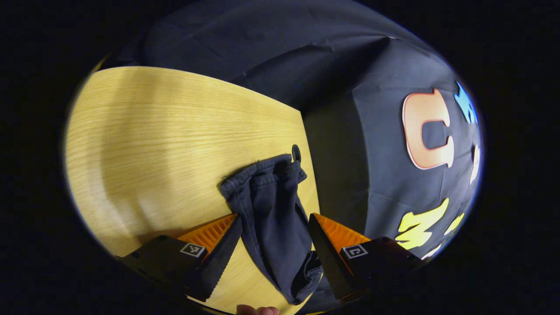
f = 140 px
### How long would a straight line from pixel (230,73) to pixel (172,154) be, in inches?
17.7 inches.

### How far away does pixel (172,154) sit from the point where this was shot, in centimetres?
9.1 centimetres.

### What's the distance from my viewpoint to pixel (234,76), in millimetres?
393 millimetres.

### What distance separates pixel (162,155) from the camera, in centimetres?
8.3 centimetres.

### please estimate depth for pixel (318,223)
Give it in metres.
0.119 metres.

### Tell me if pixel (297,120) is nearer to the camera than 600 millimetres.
Yes.

